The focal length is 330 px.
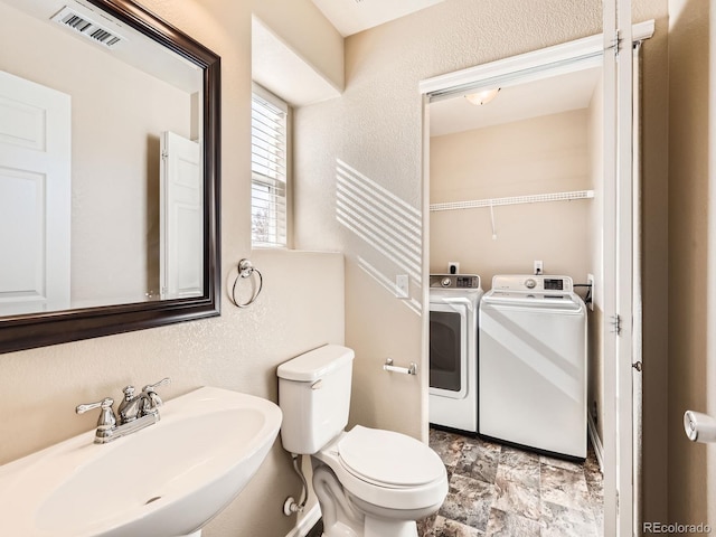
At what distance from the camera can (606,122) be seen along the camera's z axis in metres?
0.95

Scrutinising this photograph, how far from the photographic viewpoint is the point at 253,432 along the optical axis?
973 millimetres

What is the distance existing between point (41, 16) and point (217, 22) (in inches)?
21.4

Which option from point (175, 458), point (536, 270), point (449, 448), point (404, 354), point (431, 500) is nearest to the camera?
point (175, 458)

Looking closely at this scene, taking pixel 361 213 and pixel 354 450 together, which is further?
pixel 361 213

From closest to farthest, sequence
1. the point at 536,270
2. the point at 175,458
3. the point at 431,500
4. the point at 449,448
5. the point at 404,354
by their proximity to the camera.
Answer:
the point at 175,458 → the point at 431,500 → the point at 404,354 → the point at 449,448 → the point at 536,270

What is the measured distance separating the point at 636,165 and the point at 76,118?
1.82 metres

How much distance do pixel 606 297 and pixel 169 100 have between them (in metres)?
1.46

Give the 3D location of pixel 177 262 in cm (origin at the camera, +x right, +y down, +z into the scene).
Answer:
(-58, -2, 107)

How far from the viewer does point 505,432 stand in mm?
2287

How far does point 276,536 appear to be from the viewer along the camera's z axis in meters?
1.42

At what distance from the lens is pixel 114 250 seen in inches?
36.3

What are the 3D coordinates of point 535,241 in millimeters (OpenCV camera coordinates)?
(1515, -234, 2836)

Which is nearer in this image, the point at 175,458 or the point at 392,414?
the point at 175,458

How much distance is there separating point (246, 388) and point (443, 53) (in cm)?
178

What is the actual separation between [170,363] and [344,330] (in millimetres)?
1016

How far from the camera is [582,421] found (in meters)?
2.07

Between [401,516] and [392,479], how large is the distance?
5.0 inches

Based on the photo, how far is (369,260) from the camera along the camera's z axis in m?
1.84

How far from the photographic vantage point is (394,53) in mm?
1756

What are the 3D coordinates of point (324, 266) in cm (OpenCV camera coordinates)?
(-17, -1, 175)

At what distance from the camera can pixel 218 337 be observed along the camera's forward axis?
1.19 meters

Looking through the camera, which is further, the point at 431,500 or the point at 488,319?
the point at 488,319
